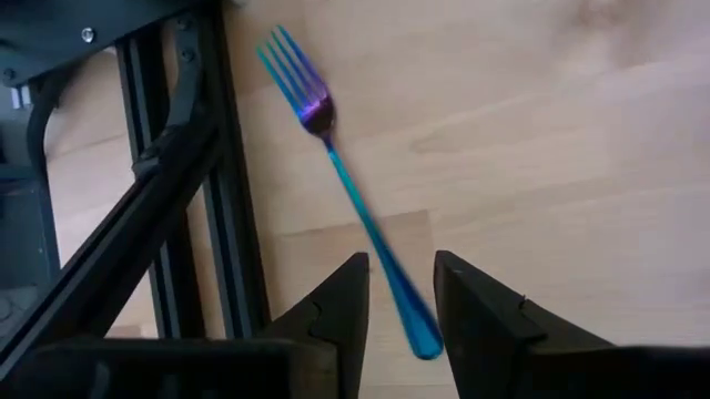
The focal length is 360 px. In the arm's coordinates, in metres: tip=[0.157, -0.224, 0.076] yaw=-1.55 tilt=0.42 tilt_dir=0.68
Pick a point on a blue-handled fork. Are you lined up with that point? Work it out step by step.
Blue-handled fork: pixel (354, 200)
Going straight down, the gripper lands at: (421, 234)
Offset right in the picture ≈ -0.039 m
Offset up in the picture ≈ 0.019 m
Picture right, in the arm's axes = (cos(yaw), sin(yaw)) = (cos(-1.55), sin(-1.55)) = (0.021, -1.000)
Picture up, in the arm's axes = (-sin(yaw), cos(yaw)) = (1.000, 0.021)
Move = offset right * picture right + offset up * picture up = -0.039 * (0.021, -1.000) + 0.019 * (1.000, 0.021) = (0.018, 0.039) m
New position = tip + move = (0.157, -0.224) + (0.018, 0.039) = (0.175, -0.185) m
Distance to move = sqrt(0.018^2 + 0.039^2) = 0.043 m
Lined up (within 0.02 m)? 0.043 >= 0.02, so no
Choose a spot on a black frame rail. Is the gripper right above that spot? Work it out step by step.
Black frame rail: pixel (227, 190)
Going straight down, the gripper lands at: (421, 234)
Offset right in the picture ≈ -0.116 m
Offset up in the picture ≈ 0.024 m
Picture right, in the arm's axes = (cos(yaw), sin(yaw)) = (cos(-1.55), sin(-1.55)) = (0.021, -1.000)
Picture up, in the arm's axes = (-sin(yaw), cos(yaw)) = (1.000, 0.021)
Move = offset right * picture right + offset up * picture up = -0.116 * (0.021, -1.000) + 0.024 * (1.000, 0.021) = (0.022, 0.117) m
New position = tip + move = (0.157, -0.224) + (0.022, 0.117) = (0.179, -0.107) m
Distance to move = sqrt(0.022^2 + 0.117^2) = 0.119 m
Lined up (within 0.02 m)? 0.119 >= 0.02, so no
